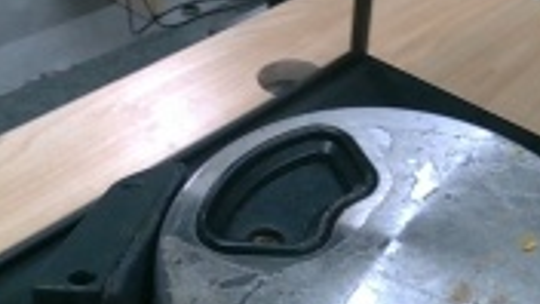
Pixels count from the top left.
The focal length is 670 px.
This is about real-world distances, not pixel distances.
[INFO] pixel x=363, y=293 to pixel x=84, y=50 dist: 1.843m
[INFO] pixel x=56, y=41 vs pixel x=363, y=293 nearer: pixel x=363, y=293
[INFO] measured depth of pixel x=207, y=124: 0.455m
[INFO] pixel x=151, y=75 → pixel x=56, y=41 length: 1.460m
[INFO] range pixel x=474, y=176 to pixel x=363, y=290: 0.025m
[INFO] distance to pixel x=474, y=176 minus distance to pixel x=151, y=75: -0.416m
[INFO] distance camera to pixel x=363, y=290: 0.075m
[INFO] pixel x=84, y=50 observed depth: 1.824m
